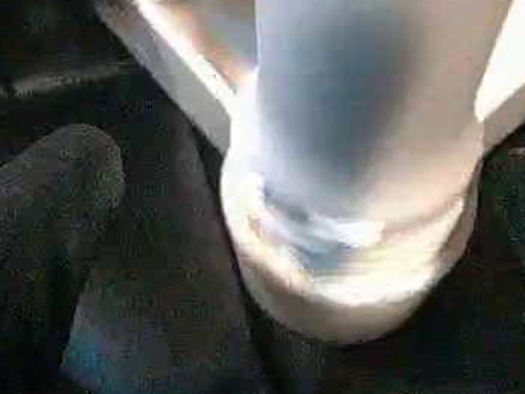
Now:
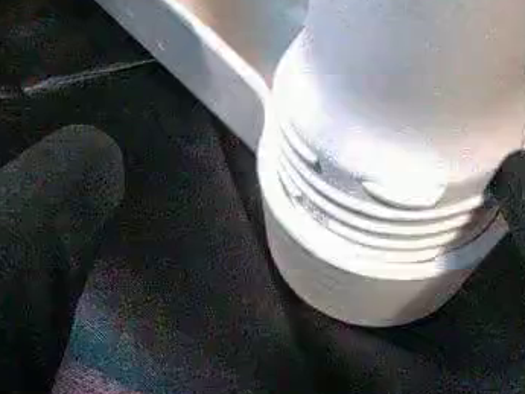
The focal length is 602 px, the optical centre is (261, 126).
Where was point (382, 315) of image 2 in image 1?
[344, 336]
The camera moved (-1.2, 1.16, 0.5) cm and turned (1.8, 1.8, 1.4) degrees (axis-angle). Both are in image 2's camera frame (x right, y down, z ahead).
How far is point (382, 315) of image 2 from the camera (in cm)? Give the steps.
Same point in image 1: (344, 336)
Lens distortion: small
Corrected for the turn = (344, 336) rotated by (-1.8, -1.8, -1.4) degrees = (331, 355)
Shift in x = 331 - 382 = -51 px
Pixels from centre = 331 - 261 = 70 px
Depth = (focal length · move right - pixels from centre · move ahead) / shift = (602 · (-1.2) - 70 · 0.5) / (-51) = (-722.4 - 35) / (-51) = -757.4 / (-51) = 14.9 cm
